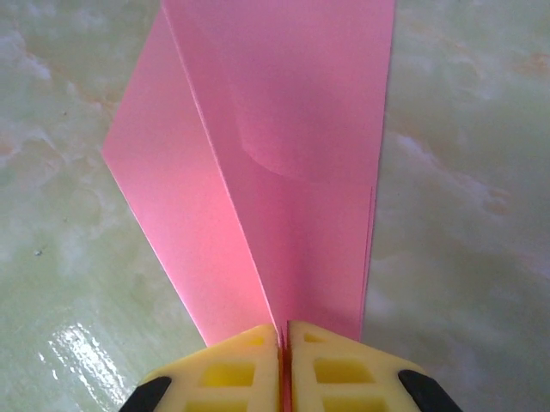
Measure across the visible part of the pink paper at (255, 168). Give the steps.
True size ~ 9.7 cm
Opposite edges: (104, 153), (376, 180)
Size in pixels = sqrt((376 - 104)**2 + (180 - 153)**2) = 273 px
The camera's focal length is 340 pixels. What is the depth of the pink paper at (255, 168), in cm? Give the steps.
Depth = focal length * true size / size in pixels = 340 * 9.7 / 273 = 12.1 cm
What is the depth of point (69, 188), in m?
0.118
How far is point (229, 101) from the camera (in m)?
0.125
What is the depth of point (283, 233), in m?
0.106
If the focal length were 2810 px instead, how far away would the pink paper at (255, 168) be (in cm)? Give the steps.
Depth = focal length * true size / size in pixels = 2810 * 9.7 / 273 = 99.8 cm
